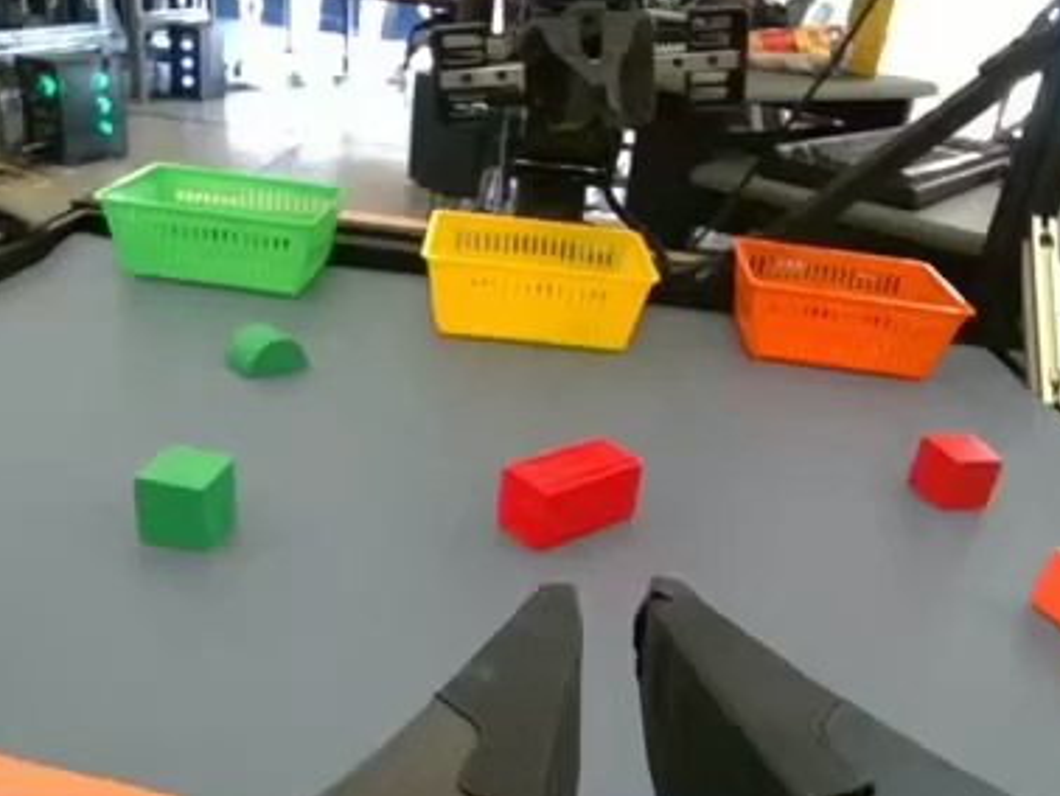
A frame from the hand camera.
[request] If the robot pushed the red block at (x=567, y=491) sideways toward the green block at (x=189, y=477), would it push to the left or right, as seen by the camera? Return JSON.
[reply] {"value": "left"}
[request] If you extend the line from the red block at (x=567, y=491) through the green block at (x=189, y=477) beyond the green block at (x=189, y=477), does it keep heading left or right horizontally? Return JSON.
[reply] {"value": "left"}
